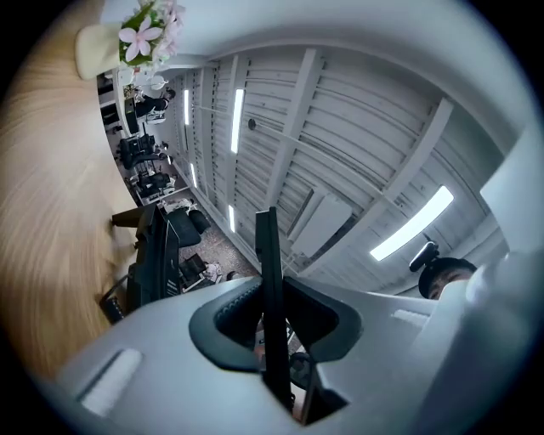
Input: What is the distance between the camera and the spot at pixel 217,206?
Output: The camera is 537.8 centimeters from the spot at pixel 217,206.
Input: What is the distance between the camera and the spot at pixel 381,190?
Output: The camera is 148.9 centimeters from the spot at pixel 381,190.
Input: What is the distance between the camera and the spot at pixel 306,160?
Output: The camera is 212.2 centimeters from the spot at pixel 306,160.
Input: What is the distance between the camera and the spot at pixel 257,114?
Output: The camera is 230.9 centimeters from the spot at pixel 257,114.
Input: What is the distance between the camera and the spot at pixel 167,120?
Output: The camera is 363.9 centimeters from the spot at pixel 167,120.
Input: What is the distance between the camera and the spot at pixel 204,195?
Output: The camera is 512.4 centimeters from the spot at pixel 204,195.
